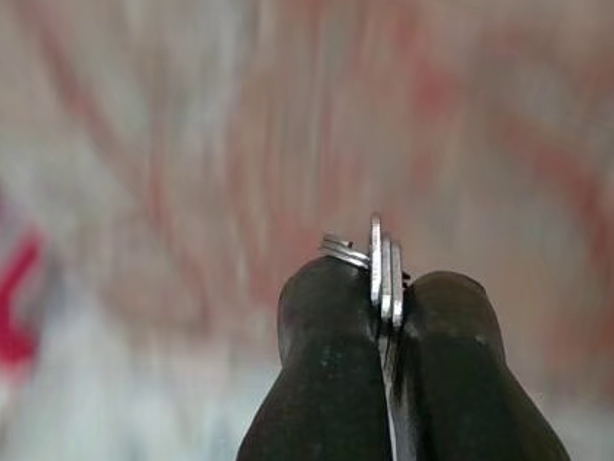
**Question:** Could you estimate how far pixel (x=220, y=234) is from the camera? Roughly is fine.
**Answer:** It's 44 cm away.

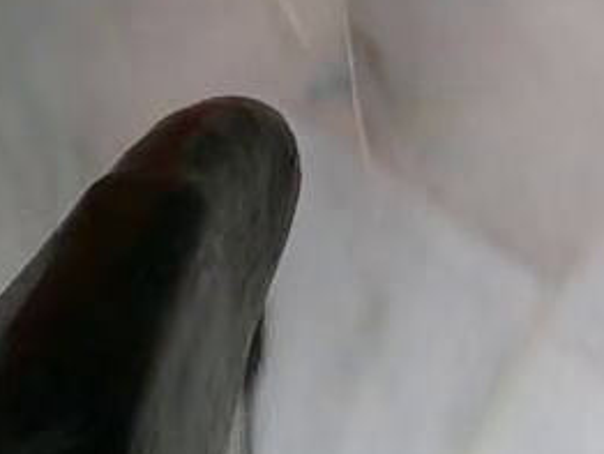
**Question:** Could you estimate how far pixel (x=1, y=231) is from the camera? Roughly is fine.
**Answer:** It's 66 cm away.

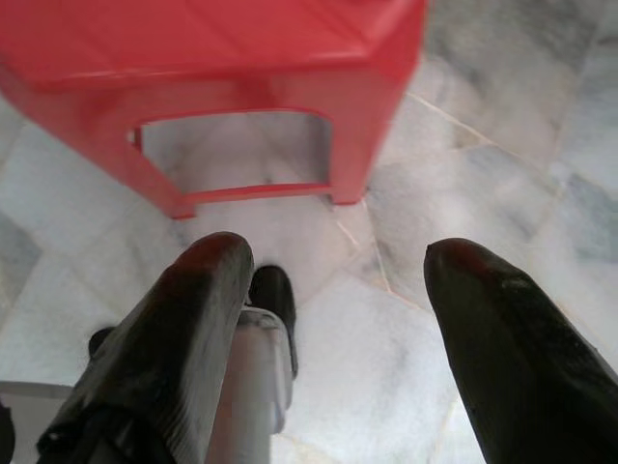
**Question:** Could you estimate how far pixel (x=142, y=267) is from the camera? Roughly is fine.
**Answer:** It's 64 cm away.

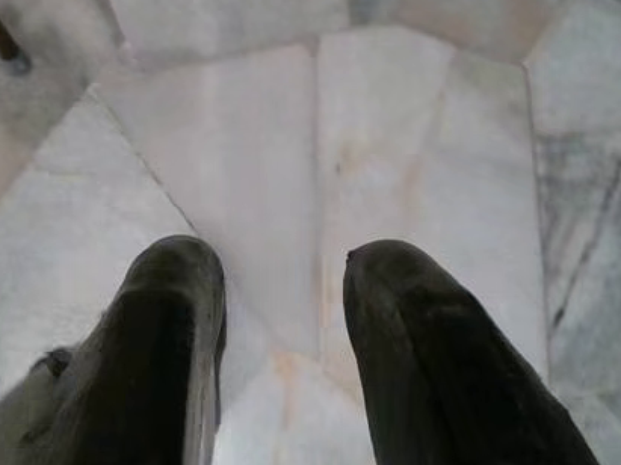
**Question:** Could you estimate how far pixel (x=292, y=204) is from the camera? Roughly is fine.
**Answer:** It's 64 cm away.

